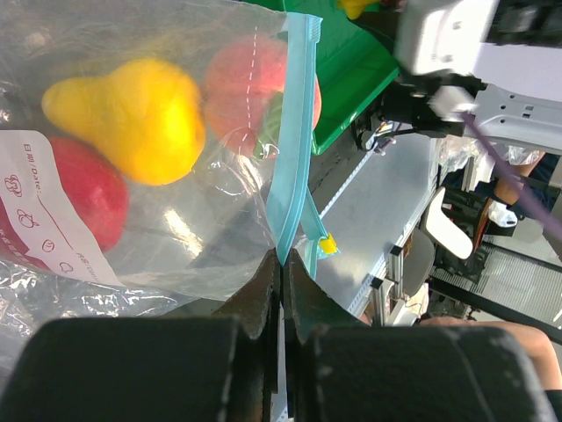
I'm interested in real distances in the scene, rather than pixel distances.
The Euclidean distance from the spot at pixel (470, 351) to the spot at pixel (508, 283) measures 457.9 cm.
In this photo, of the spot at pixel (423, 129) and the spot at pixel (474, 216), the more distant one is the spot at pixel (474, 216).
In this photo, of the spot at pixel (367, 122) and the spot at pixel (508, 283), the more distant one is the spot at pixel (508, 283).
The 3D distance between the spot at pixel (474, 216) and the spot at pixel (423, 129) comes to 350.6 cm.
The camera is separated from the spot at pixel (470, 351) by 3.2 cm.
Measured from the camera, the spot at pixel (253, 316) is 7.8 cm away.
